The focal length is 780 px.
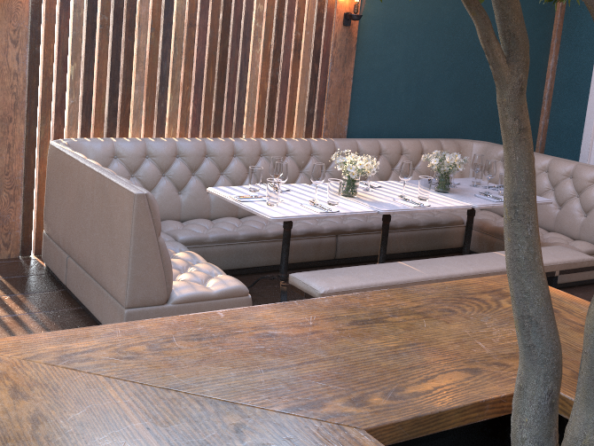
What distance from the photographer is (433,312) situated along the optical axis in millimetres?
2196

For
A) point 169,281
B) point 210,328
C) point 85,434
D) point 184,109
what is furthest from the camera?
point 184,109

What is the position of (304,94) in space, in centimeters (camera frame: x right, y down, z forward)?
(6, -105, 639)

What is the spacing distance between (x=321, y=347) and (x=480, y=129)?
618 centimetres

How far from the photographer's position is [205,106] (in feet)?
19.4

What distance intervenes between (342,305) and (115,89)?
12.4 ft

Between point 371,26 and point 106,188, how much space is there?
334 cm

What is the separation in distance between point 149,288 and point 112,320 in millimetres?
296

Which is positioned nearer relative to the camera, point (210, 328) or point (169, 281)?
point (210, 328)

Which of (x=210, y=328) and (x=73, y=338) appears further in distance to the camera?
(x=210, y=328)

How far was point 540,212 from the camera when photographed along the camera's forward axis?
661cm

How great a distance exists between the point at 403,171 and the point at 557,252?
1.18 m

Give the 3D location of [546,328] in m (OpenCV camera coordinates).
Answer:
(0.43, 0.18, 1.42)

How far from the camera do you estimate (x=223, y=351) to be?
179 cm

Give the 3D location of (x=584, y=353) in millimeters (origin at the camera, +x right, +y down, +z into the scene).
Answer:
(461, 207, 1318)

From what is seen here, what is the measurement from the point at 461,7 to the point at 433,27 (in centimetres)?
38

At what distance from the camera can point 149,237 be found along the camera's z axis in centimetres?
397

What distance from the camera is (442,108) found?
24.1 ft

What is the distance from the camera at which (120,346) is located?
1.76m

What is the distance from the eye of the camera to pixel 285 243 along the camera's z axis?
5018mm

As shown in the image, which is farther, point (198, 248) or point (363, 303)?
point (198, 248)

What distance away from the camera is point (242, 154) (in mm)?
5940

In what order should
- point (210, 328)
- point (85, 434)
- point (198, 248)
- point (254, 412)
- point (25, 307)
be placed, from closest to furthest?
point (85, 434)
point (254, 412)
point (210, 328)
point (25, 307)
point (198, 248)
